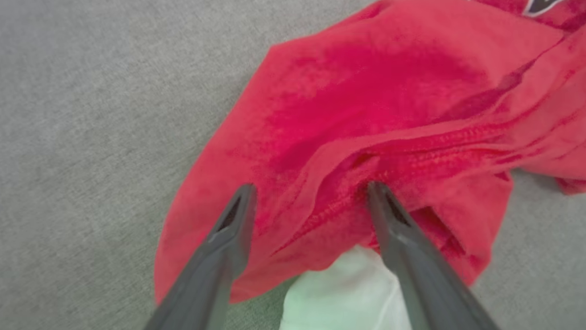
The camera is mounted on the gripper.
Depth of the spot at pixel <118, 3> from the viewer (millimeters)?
197
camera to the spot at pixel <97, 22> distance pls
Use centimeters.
19.4
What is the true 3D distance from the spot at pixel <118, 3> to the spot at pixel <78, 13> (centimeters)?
2.8
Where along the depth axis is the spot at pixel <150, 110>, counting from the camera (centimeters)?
17.6
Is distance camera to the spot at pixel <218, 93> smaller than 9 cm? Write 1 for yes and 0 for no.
0
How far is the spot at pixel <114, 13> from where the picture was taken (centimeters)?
19.5
